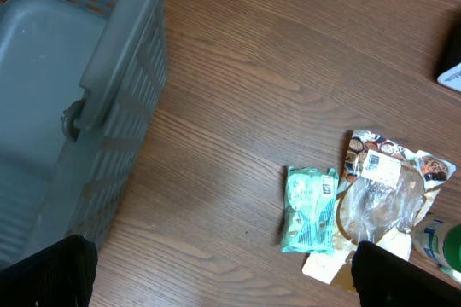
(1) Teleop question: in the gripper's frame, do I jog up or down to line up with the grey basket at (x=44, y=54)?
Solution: up
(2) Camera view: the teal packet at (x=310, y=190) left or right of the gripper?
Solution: right
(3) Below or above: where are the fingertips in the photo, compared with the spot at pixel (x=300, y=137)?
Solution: below
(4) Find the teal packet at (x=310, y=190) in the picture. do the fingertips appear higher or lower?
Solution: lower
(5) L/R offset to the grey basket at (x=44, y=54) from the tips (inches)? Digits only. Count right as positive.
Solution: -9.6
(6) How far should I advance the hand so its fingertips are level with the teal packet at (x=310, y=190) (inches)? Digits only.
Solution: 10.1
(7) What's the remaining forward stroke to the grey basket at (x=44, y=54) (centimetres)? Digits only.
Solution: 33.2
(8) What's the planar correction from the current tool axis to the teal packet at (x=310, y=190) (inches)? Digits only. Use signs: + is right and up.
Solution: 4.9, -5.7
